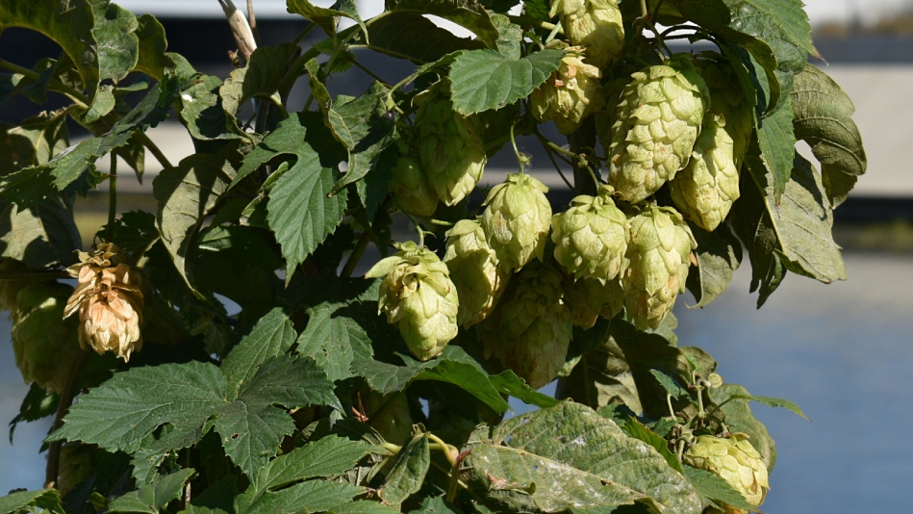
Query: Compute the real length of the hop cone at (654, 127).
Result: It's 0.045 meters long.
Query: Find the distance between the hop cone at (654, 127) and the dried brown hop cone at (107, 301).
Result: 0.182 meters or so.
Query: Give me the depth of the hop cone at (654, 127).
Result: 0.574 meters or so.
